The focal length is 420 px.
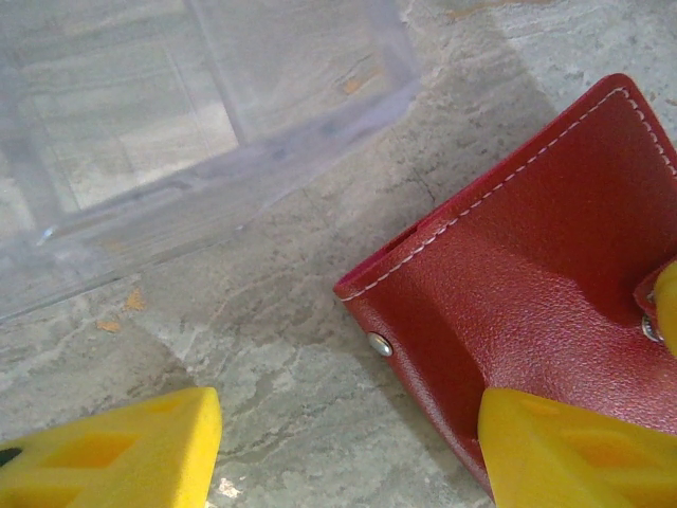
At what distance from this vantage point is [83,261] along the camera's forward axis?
9.0cm

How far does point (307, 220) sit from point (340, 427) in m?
0.05

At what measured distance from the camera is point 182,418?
0.07 meters

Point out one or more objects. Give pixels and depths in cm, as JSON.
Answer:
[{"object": "metal snap stud", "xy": [380, 343], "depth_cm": 9.1}]

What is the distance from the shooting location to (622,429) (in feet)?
0.23

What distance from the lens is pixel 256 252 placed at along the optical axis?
0.10 m

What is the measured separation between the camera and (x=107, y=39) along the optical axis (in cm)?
8.8

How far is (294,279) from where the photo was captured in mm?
98

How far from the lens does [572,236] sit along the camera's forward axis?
9.1cm

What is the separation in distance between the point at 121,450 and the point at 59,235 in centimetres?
4.8

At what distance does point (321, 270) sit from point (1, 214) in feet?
0.23

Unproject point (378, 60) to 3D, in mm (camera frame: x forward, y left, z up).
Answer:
(98, -8, 46)

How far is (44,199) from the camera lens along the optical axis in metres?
0.09

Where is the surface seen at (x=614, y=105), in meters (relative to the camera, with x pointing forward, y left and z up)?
(0.090, -0.059, 0.033)
